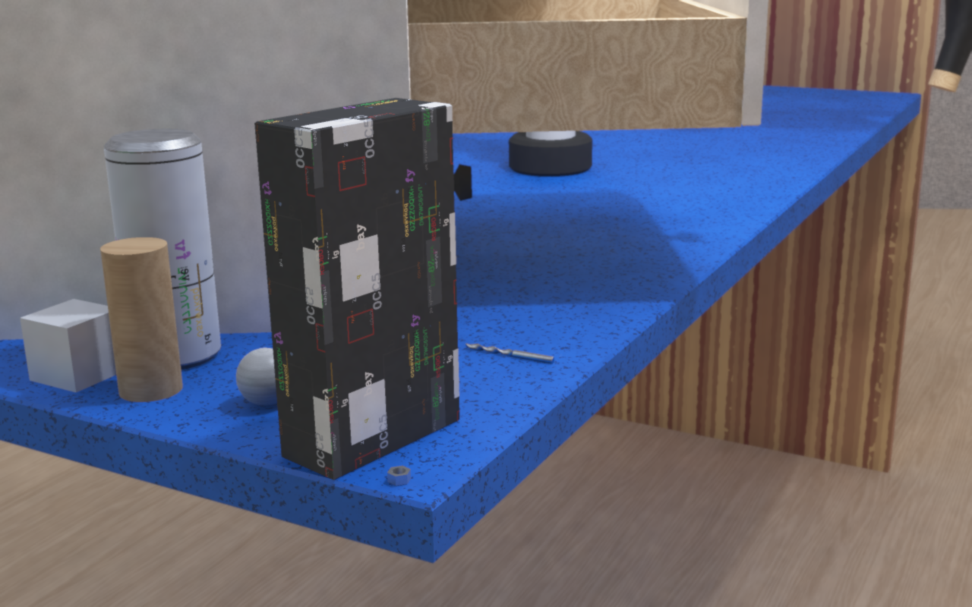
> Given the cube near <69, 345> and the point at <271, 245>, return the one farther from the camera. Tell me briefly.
Looks like the cube near <69, 345>.
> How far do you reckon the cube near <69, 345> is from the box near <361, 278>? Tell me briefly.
Roughly 21 centimetres.
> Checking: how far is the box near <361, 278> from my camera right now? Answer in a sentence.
I'd estimate 52 centimetres.
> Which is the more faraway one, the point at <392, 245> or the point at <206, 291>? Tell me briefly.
Looks like the point at <206, 291>.
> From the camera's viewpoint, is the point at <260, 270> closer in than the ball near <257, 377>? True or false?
false
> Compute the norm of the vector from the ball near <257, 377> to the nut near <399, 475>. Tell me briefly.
Best guess: 12 centimetres.
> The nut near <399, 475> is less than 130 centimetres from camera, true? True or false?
true
